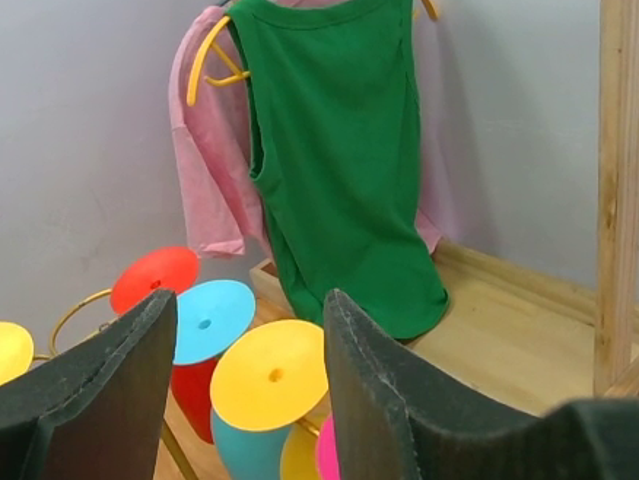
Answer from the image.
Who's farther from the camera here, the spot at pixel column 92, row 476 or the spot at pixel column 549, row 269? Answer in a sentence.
The spot at pixel column 549, row 269 is the farther one.
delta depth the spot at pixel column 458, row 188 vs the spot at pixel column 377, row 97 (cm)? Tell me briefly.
Roughly 17.9 cm.
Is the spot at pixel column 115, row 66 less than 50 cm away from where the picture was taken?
no
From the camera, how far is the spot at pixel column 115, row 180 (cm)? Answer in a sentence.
The camera is 84.4 cm from the spot at pixel column 115, row 180.
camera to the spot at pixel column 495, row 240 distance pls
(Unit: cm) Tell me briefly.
91.3 cm from the camera.
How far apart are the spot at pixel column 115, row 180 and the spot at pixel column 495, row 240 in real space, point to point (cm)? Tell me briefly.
Looks like 59.6 cm.
